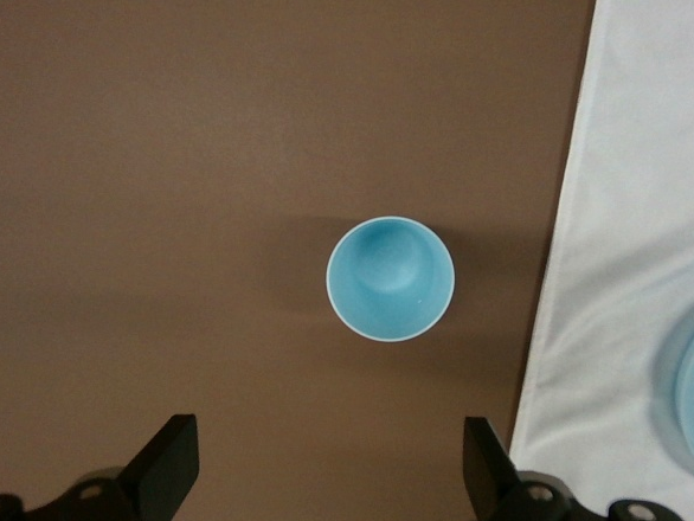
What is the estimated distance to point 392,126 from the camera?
13.57 inches

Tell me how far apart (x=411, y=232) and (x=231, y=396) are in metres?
0.20

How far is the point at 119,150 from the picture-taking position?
358 mm

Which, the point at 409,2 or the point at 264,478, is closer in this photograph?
the point at 409,2

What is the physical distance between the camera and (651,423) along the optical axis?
36.5cm

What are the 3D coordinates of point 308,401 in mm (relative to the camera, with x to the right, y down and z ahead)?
(-32, 118, 380)

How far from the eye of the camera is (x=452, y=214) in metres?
0.35

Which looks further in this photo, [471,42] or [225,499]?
[225,499]

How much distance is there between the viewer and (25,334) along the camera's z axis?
1.260 feet

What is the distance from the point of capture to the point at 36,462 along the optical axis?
1.315 feet

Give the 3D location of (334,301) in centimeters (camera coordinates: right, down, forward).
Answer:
(-0.8, 2.7, 30.8)

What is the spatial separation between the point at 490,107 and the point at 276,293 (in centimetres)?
21.6

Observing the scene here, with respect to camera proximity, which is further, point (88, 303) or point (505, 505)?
point (88, 303)

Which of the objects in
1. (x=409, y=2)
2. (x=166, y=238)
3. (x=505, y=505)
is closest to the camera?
(x=505, y=505)

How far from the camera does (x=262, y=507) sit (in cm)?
39.7

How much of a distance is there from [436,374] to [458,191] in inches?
5.83

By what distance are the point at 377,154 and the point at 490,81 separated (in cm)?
9.8

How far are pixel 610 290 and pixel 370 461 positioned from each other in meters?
0.24

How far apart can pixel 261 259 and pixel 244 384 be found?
10.6 centimetres

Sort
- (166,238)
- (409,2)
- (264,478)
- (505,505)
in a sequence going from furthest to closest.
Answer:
1. (264,478)
2. (166,238)
3. (409,2)
4. (505,505)

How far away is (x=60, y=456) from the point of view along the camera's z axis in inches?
15.71

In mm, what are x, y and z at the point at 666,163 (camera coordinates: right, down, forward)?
(239, -72, 336)

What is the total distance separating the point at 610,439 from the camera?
369mm
